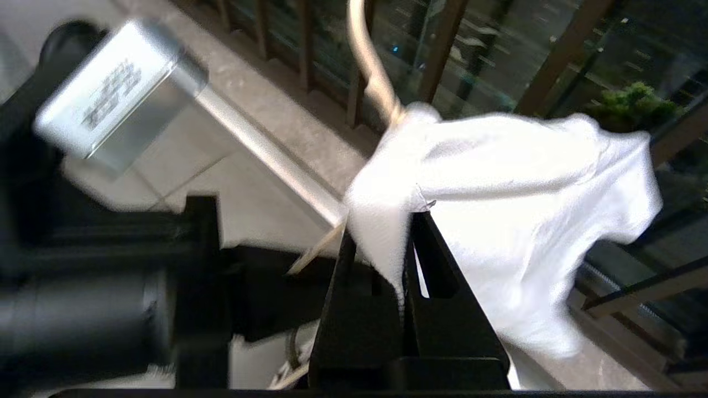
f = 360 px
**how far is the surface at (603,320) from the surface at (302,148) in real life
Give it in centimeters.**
61.4cm.

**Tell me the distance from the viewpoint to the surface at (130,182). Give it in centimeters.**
95.4cm.

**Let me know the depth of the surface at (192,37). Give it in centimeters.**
89.9cm.

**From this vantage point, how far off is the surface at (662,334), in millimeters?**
555mm.

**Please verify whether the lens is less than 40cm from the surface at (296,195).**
No.

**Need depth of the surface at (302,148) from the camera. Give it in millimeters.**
756mm.

